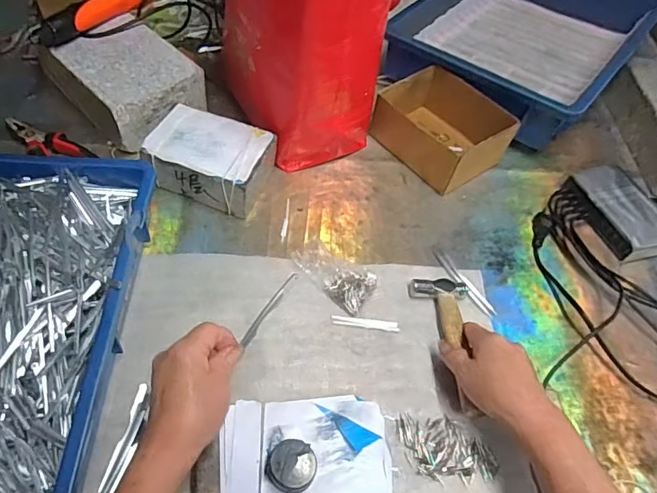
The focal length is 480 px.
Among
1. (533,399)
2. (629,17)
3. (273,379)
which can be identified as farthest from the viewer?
(629,17)

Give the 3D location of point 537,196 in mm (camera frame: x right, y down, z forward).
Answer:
(260, -61, 680)

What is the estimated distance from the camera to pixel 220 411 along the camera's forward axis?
13.36 inches

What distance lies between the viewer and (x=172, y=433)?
312mm

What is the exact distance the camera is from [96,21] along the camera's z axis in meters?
0.648

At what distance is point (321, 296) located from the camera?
54.3 cm

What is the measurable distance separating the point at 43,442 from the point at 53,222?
21.8 centimetres

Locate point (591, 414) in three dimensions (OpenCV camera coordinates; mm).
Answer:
(249, 165, 511)

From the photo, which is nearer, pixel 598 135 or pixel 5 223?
pixel 5 223

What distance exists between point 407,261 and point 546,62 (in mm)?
462

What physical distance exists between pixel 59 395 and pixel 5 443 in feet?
0.189

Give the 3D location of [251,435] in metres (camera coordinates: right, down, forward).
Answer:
(-0.068, 0.164, 0.405)

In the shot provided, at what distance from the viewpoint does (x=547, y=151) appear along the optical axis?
0.739 m

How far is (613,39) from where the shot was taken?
2.868ft

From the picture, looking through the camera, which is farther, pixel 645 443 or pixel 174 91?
pixel 174 91

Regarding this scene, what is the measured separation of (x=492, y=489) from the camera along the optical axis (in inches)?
17.70

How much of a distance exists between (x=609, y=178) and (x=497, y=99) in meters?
0.169

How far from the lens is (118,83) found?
0.601 meters

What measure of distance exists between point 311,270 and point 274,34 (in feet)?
0.836

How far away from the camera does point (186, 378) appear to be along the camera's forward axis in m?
0.331

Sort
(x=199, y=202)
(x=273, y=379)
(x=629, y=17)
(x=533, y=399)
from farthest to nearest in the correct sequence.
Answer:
(x=629, y=17) → (x=199, y=202) → (x=273, y=379) → (x=533, y=399)

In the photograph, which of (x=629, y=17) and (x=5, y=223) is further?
(x=629, y=17)

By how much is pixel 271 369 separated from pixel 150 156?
0.293 metres
